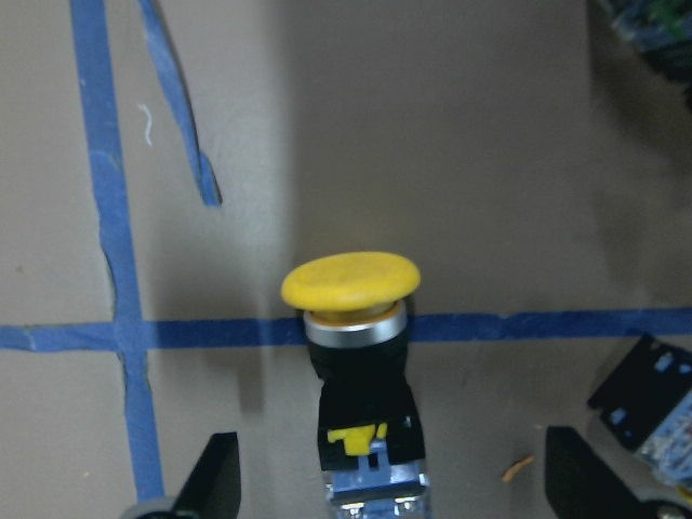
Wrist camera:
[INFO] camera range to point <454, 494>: 176 mm
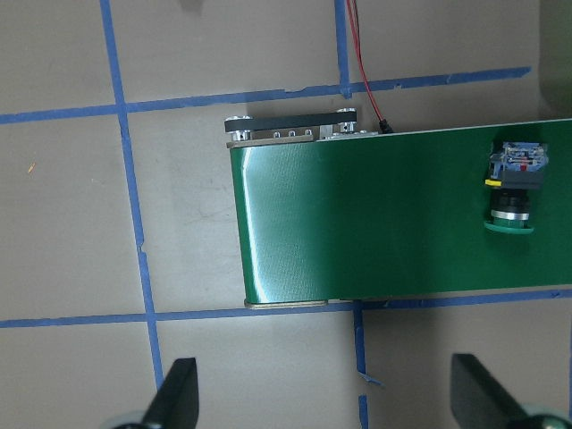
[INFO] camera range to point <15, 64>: 443 mm
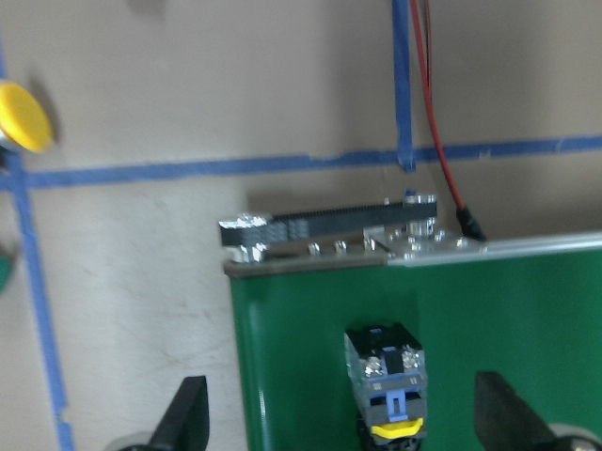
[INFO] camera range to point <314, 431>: 231 mm
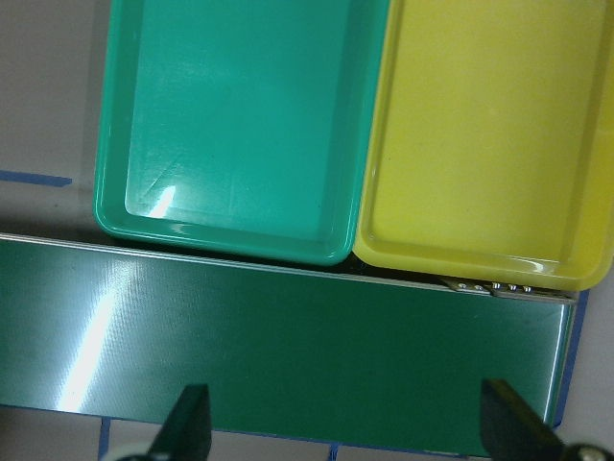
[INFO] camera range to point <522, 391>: 409 mm
